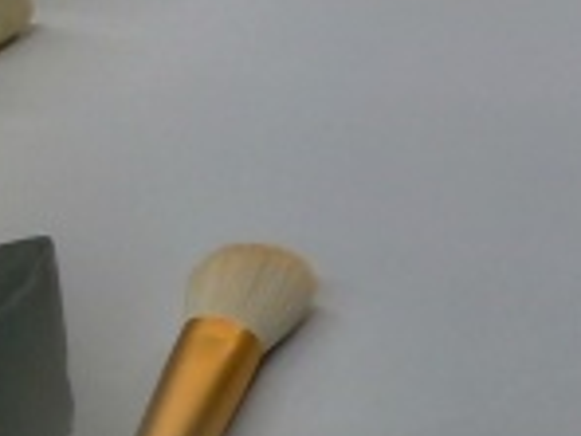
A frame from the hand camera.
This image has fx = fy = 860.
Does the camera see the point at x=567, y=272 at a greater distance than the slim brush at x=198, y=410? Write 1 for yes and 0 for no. 1
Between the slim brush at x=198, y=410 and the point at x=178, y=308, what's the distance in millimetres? 60 mm.
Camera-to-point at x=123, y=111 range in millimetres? 388 mm.
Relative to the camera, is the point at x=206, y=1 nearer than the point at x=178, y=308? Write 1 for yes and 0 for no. 0
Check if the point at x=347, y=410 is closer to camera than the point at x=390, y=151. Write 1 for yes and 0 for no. 1
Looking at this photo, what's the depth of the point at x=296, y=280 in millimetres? 243 mm.
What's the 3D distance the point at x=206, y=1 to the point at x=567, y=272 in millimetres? 304 mm.
